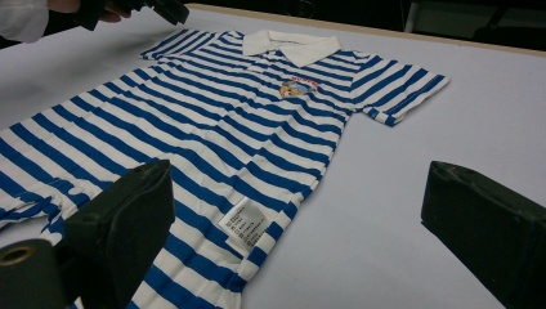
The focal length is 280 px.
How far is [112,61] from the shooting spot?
15.03 inches

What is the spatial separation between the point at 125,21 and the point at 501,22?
5.142 ft

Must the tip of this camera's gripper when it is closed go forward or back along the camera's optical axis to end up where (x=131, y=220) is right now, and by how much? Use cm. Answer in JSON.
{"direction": "back", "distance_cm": 4.7}

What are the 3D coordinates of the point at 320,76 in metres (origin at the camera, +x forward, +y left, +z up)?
(0.317, -0.055, 0.089)

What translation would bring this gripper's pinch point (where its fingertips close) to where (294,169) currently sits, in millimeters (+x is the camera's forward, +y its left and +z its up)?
(96, -8, -2)

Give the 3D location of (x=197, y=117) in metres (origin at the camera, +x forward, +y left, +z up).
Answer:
(0.266, 0.071, 0.035)

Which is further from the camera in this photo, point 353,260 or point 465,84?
point 465,84

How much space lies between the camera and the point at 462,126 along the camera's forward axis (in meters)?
0.240

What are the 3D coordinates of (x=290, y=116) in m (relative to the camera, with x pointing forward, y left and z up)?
(0.255, -0.017, 0.035)

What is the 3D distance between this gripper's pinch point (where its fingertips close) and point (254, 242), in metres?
0.066

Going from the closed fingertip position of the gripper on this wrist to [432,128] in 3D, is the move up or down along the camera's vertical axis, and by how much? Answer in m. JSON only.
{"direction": "up", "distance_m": 0.032}

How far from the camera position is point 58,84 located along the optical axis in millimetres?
336

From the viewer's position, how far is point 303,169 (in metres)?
0.208

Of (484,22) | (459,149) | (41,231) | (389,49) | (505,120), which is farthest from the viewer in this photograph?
(484,22)

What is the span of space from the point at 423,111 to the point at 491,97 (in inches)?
3.02

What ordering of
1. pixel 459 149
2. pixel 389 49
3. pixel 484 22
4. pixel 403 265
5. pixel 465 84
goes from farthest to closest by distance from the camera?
pixel 484 22, pixel 389 49, pixel 465 84, pixel 459 149, pixel 403 265

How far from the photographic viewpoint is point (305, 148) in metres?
0.225

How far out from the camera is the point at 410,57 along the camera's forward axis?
34.6cm

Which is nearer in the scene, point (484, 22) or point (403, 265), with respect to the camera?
point (403, 265)

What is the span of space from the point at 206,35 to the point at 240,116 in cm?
24.7

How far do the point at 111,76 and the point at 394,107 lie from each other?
0.331 meters

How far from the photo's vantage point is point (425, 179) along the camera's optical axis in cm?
19.8

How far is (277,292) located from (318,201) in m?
0.066

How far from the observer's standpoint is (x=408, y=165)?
210 mm

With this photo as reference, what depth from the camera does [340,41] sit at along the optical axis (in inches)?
15.52

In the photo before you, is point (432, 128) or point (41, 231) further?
point (432, 128)

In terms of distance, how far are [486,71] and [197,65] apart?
1.106 feet
